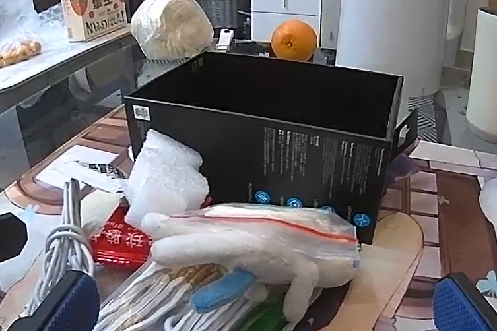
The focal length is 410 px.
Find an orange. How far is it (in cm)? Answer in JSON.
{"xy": [293, 41], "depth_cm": 53.3}
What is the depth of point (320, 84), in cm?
33.4
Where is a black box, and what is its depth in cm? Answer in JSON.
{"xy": [297, 134], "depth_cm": 23.0}
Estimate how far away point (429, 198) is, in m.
0.291
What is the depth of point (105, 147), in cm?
35.5
